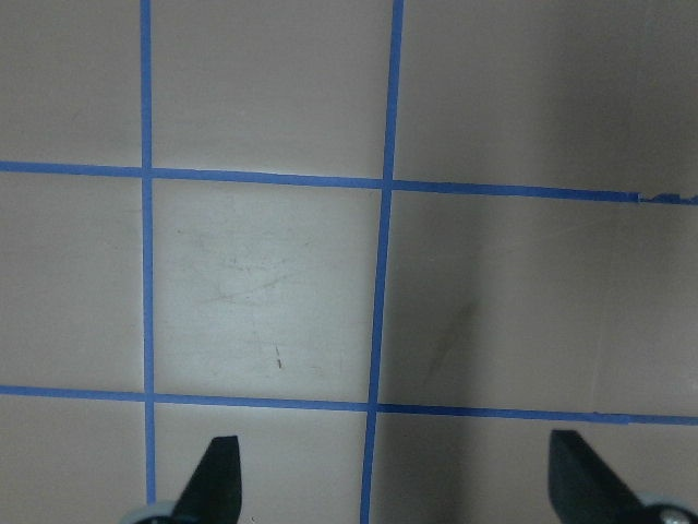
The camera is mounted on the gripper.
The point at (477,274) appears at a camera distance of 20.5in.
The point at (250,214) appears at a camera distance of 20.0in.
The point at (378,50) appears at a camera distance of 19.0in.
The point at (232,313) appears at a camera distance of 20.7in.
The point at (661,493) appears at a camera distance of 22.3in.
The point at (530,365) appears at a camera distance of 21.2in.
